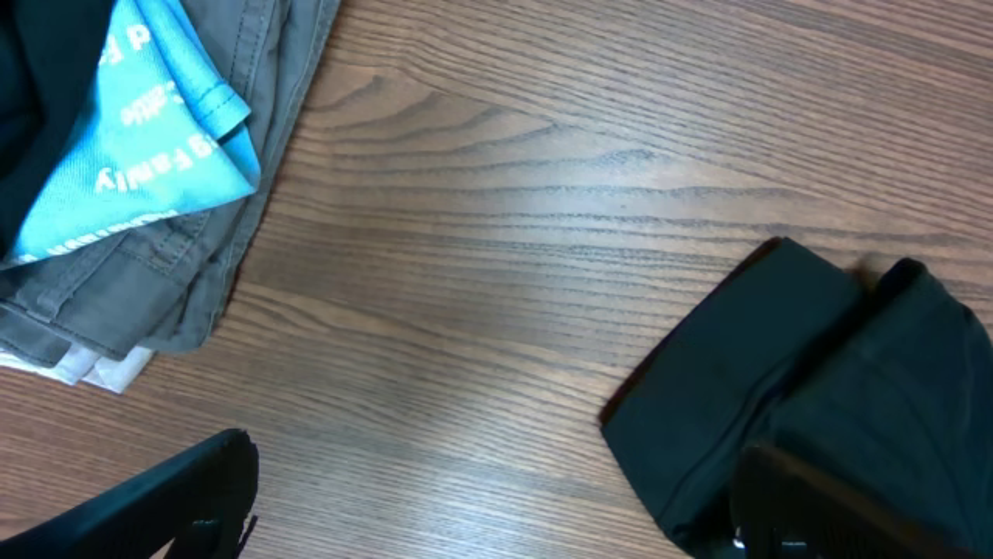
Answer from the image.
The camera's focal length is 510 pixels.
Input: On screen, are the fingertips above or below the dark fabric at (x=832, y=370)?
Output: Below.
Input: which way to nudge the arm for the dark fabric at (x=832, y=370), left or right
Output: Right.
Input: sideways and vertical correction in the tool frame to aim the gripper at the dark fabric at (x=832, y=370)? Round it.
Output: 18 cm to the right, then 9 cm down.
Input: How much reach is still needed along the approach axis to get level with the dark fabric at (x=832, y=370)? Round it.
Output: About 15 cm.
